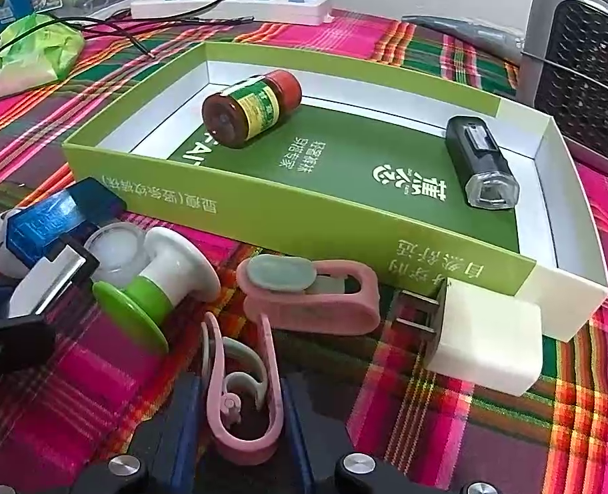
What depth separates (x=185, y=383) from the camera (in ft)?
0.343

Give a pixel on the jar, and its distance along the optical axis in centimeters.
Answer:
(251, 107), 20.2 centimeters

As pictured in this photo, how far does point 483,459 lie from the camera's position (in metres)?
0.113

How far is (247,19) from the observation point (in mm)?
411

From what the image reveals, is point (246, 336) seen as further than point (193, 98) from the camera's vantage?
No

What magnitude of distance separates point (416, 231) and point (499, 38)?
0.398 metres

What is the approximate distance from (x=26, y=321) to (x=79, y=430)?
0.132 feet

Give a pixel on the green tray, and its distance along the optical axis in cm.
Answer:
(304, 230), 15.5 cm

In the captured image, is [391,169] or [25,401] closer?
[25,401]

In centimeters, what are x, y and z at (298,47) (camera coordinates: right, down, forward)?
(0.1, -18.5, 35.1)

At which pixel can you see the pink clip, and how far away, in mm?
[243, 403], 116 mm

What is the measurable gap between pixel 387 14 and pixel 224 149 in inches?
20.23

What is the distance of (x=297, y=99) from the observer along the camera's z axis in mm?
228

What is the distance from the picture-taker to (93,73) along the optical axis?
0.315 meters

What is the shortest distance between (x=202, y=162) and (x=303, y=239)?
0.276ft

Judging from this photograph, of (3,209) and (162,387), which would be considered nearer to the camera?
(162,387)

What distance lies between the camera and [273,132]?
0.233 meters

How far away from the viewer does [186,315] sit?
145 millimetres

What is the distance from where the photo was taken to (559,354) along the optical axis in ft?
0.468

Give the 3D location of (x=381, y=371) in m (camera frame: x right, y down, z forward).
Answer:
(0.027, 0.042, 0.135)
